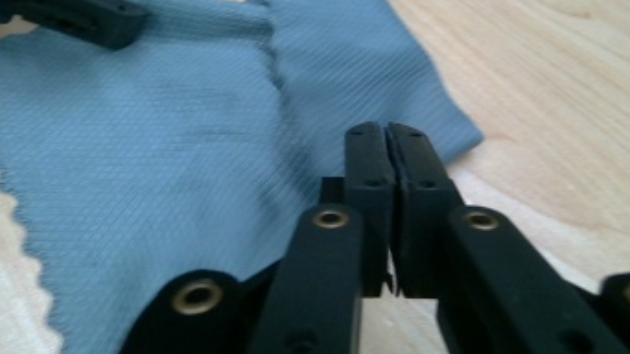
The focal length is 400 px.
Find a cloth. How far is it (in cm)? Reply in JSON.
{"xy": [164, 141], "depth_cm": 16.0}
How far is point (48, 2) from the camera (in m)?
0.15
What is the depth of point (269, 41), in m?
0.18
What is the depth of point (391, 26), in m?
0.17
